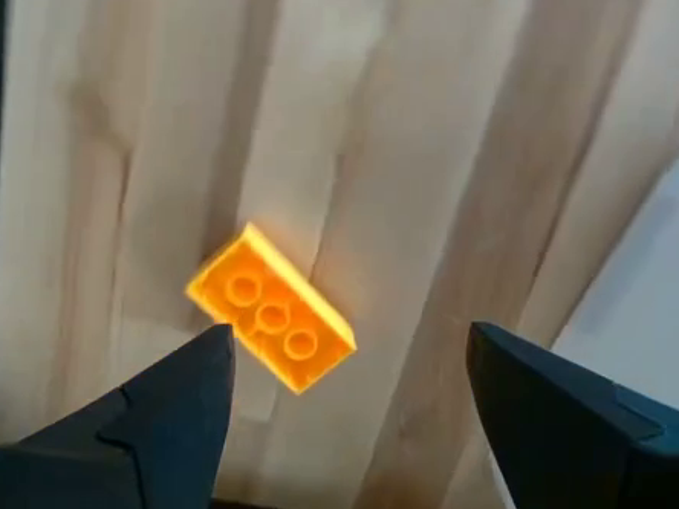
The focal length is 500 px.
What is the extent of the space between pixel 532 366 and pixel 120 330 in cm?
18.0

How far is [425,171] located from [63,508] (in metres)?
0.176

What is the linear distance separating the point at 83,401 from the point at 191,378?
0.577 feet

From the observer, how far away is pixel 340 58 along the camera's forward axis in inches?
7.23

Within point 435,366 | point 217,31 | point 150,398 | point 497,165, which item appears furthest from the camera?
point 435,366

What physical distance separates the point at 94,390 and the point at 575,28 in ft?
0.812

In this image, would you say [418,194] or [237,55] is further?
[418,194]

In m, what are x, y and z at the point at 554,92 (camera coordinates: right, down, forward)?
(0.082, -0.062, 0.195)

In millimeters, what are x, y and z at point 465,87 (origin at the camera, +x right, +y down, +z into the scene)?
(47, -63, 191)

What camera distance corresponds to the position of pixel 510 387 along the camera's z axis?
0.088 metres

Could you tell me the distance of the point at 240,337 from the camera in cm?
19.0

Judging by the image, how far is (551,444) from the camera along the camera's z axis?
0.076 metres

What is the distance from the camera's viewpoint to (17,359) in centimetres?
20.9

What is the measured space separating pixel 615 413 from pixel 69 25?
199mm

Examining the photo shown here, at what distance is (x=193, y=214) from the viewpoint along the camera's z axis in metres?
0.196

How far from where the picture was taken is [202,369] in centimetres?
8.1

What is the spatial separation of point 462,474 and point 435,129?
6.62 inches

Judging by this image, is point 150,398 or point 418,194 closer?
point 150,398

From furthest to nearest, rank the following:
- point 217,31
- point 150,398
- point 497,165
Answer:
1. point 497,165
2. point 217,31
3. point 150,398

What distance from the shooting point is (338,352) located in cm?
19.4

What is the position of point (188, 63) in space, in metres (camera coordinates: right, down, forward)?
(-0.056, -0.070, 0.179)

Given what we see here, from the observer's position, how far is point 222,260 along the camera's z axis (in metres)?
0.185

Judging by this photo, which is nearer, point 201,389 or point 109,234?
point 201,389
